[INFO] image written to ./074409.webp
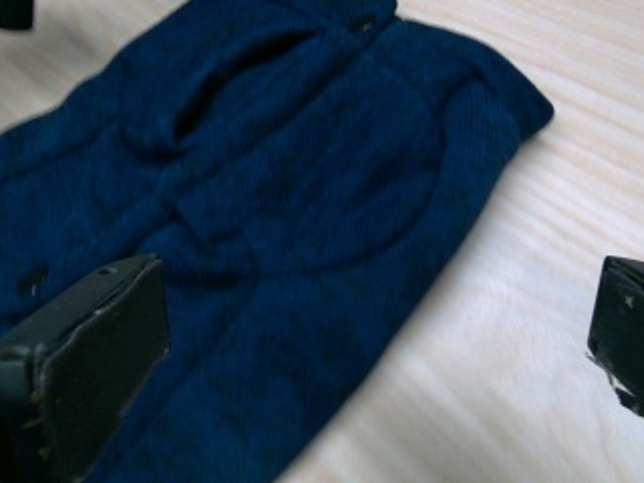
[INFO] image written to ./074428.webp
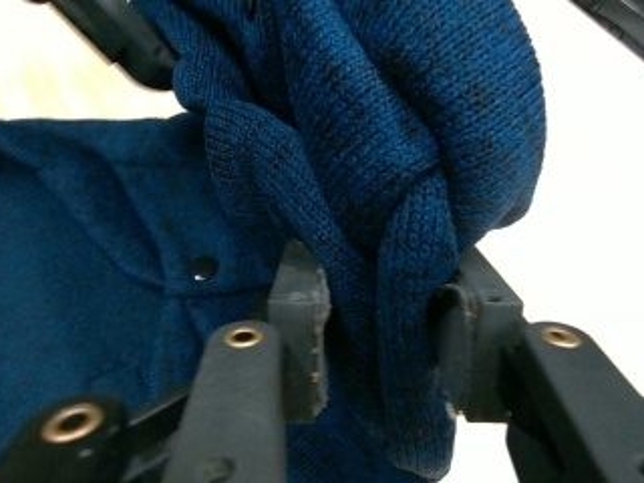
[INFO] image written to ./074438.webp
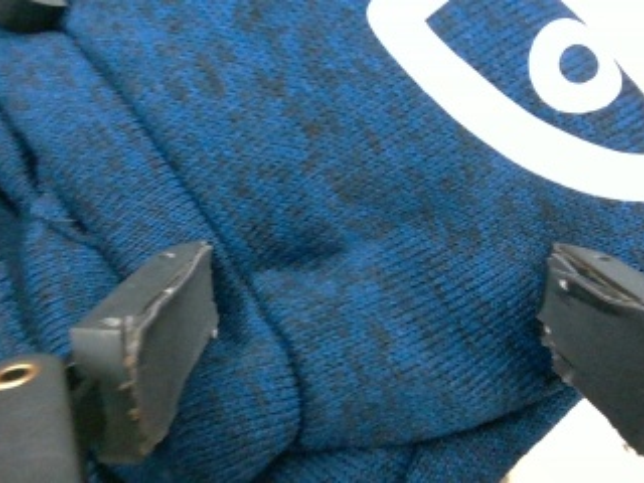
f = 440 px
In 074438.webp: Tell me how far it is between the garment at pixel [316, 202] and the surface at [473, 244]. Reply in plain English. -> I'd say 4.1 centimetres.
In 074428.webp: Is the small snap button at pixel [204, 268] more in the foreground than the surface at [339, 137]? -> Nope
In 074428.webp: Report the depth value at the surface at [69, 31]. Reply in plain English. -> That's 26.2 centimetres.
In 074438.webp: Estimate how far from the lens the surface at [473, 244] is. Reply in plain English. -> 9.8 centimetres or so.
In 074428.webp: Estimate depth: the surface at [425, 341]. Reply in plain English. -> It's about 9.0 centimetres away.
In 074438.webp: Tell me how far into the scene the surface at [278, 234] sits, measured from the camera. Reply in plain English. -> Roughly 10.5 centimetres.
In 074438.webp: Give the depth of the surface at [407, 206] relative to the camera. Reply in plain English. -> I'd say 11.0 centimetres.
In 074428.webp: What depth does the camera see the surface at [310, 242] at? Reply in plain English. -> Approximately 9.6 centimetres.
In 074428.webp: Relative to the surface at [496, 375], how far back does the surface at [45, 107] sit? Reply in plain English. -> Around 15.3 centimetres, I think.
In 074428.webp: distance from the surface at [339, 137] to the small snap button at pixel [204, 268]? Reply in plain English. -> It comes to 11.3 centimetres.
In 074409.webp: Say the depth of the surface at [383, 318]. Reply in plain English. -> Depth: 14.2 centimetres.
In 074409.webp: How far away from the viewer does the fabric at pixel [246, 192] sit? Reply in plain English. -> 16.5 centimetres or so.
